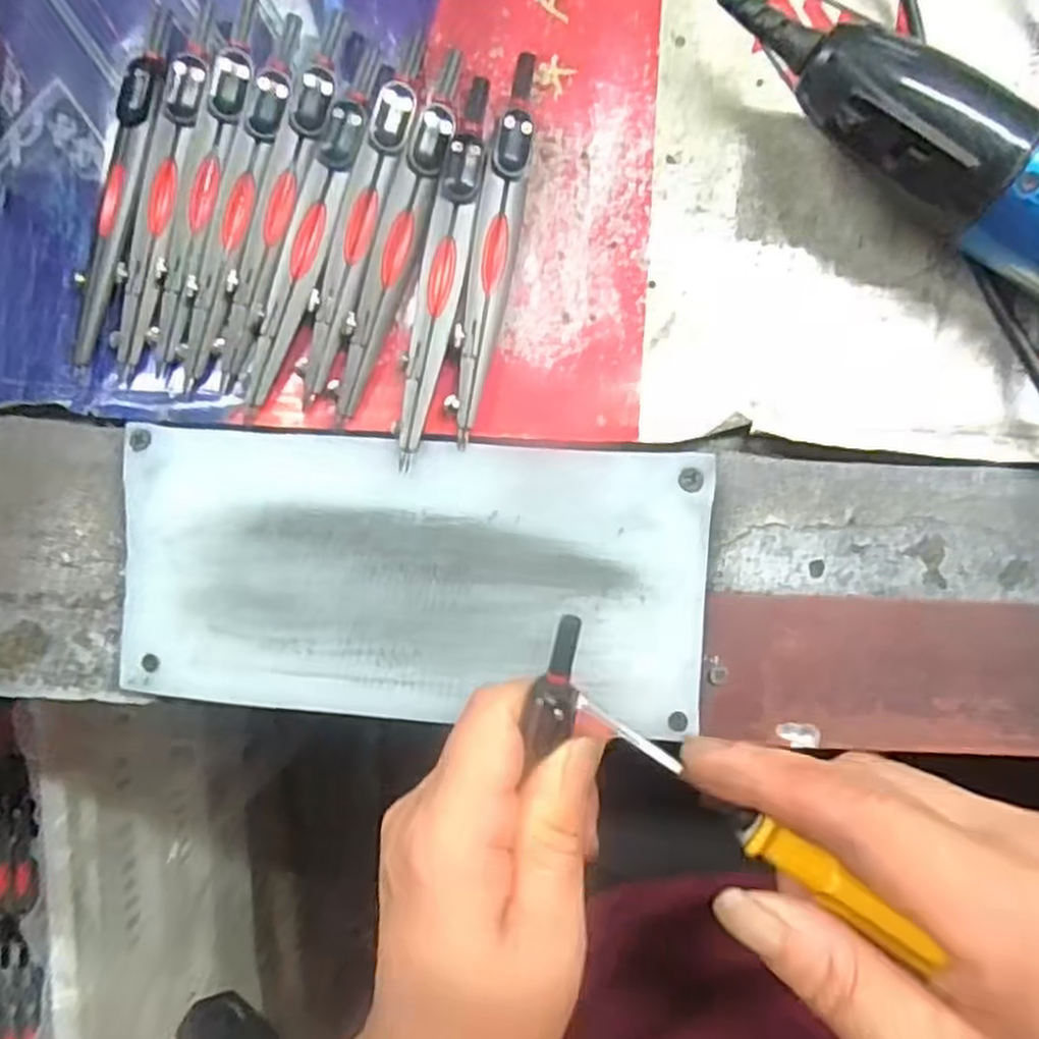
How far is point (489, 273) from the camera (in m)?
0.268
